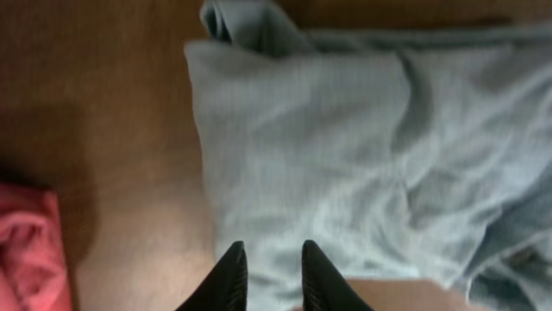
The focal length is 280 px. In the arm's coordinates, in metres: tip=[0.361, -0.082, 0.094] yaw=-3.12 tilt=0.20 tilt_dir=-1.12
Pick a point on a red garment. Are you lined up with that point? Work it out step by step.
Red garment: pixel (33, 268)
Going straight down, the gripper lands at: (287, 164)
Gap right in the image: about -0.178 m
Gap up in the image: about -0.074 m
Image right, in the arm's axes = (cos(yaw), sin(yaw)) = (cos(-3.12), sin(-3.12)) = (-1.000, -0.022)
Image up, in the arm's axes = (-sin(yaw), cos(yaw)) = (0.022, -1.000)
Move = gap right * image right + gap up * image up = -0.178 * (-1.000, -0.022) + (-0.074) * (0.022, -1.000) = (0.176, 0.078) m
New position = tip + move = (0.361, -0.082) + (0.176, 0.078) = (0.537, -0.004) m
Length of the move = sqrt(0.176^2 + 0.078^2) = 0.193 m
Lined up (within 0.02 m)? 0.193 >= 0.02, so no
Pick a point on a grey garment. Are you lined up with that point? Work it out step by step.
Grey garment: pixel (424, 195)
Going straight down, the gripper lands at: (287, 164)
Gap right in the image: about 0.074 m
Gap up in the image: about -0.002 m
Image right, in the arm's axes = (cos(yaw), sin(yaw)) = (cos(-3.12), sin(-3.12)) = (-1.000, -0.022)
Image up, in the arm's axes = (-sin(yaw), cos(yaw)) = (0.022, -1.000)
Move = gap right * image right + gap up * image up = 0.074 * (-1.000, -0.022) + (-0.002) * (0.022, -1.000) = (-0.074, 0.000) m
New position = tip + move = (0.361, -0.082) + (-0.074, 0.000) = (0.287, -0.082) m
Length of the move = sqrt((-0.074)^2 + 0.000^2) = 0.074 m
Lined up (within 0.02 m)? 0.074 >= 0.02, so no
